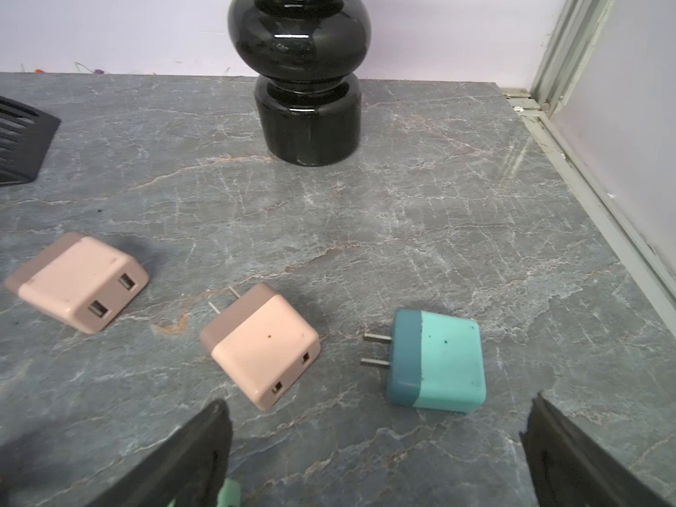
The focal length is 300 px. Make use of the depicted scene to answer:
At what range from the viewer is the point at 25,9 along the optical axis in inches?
13.40

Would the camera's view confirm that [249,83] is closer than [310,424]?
No

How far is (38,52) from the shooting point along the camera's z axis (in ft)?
1.197

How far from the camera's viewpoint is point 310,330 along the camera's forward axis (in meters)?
0.162

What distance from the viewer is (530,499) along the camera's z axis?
133mm

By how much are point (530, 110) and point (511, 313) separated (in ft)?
1.007

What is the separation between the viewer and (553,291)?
0.197 metres

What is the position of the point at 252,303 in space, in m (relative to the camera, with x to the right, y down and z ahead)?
(-0.044, 0.025, 0.169)

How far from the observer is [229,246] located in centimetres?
22.8

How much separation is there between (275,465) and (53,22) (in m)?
0.454

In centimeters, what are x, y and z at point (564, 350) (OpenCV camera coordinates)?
(14.0, 5.6, 17.2)

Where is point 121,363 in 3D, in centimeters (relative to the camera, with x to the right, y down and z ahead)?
(-11.7, 5.6, 18.2)

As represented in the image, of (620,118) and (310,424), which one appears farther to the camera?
(620,118)

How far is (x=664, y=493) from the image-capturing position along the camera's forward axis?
5.07 inches

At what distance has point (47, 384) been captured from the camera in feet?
0.581

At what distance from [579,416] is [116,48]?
20.12 inches

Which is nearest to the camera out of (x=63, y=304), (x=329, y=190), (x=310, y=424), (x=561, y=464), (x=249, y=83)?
(x=561, y=464)

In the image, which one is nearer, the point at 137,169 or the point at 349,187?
the point at 349,187

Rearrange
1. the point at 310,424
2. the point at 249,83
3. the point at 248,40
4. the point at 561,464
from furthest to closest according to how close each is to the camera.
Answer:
the point at 249,83, the point at 248,40, the point at 310,424, the point at 561,464

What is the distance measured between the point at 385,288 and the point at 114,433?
0.516ft

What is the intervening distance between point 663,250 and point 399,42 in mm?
326

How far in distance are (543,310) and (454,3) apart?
0.329 m

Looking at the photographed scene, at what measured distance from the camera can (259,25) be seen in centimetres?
20.7
